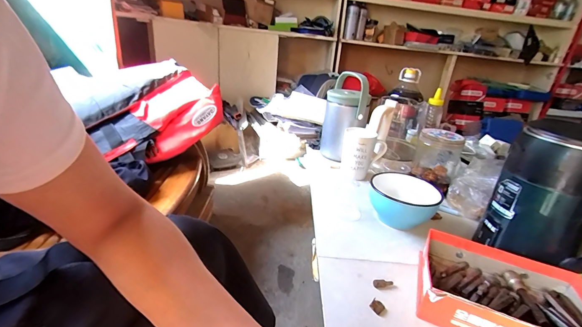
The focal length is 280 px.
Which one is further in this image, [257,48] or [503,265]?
[257,48]

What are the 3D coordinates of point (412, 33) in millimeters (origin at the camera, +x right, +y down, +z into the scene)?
(879, -943, 2015)

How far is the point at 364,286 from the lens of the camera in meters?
0.41

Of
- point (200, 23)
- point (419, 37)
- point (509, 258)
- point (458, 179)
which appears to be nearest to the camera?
point (509, 258)

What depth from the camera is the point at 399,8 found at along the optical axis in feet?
6.43

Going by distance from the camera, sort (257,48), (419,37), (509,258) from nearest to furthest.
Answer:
(509,258), (257,48), (419,37)

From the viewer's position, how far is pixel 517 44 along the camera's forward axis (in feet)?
6.86

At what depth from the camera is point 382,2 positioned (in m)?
1.92

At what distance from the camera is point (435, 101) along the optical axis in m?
0.99

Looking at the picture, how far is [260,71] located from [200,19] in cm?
46.9

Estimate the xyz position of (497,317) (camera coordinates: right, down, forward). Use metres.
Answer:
(0.240, 0.179, 0.324)

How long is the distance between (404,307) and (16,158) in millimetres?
458

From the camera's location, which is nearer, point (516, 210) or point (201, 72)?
point (516, 210)

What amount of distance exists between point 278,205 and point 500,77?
6.798ft

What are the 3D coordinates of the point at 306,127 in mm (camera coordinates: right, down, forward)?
(55, -127, 979)

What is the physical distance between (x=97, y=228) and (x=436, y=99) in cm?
105.7

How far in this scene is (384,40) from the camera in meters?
2.08

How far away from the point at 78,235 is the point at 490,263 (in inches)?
22.46

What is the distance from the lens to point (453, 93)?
2.36 m

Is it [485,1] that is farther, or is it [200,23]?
[485,1]

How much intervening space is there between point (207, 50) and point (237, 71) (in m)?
0.21

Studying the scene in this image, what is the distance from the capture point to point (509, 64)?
7.129 ft

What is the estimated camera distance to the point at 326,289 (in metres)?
0.40
